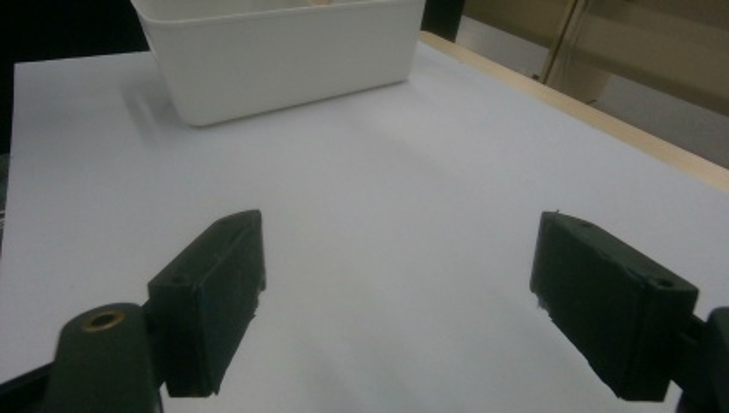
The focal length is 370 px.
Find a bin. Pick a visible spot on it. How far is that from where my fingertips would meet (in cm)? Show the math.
Where the fingertips would meet: pixel (393, 235), depth ~ 11.2 cm
Bin: pixel (284, 52), depth ~ 33.6 cm
Ahead = object depth - fingertip depth = 33.6 - 11.2 = 22.4 cm
Right of the fingertips ~ -8.0 cm
Down from the fingertips ~ -14.8 cm
Distance = sqrt(ahead**2 + right**2 + down**2) = sqrt(22.4**2 + (-8.0)**2 + (-14.8)**2) = 28.0 cm
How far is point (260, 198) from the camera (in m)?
0.275
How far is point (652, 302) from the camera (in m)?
0.065
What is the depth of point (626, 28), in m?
1.130
